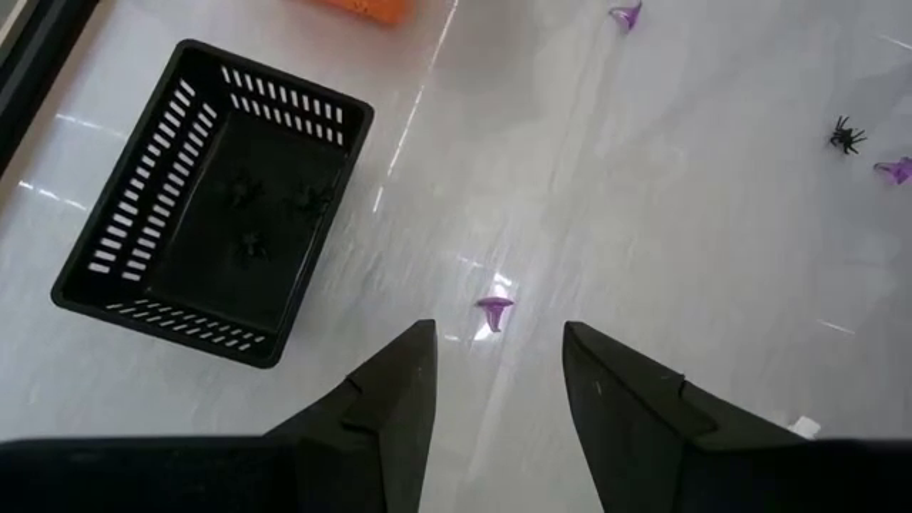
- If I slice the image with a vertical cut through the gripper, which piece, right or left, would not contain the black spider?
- left
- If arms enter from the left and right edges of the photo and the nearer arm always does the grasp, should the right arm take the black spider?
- yes
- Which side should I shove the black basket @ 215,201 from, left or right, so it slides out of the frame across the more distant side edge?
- left
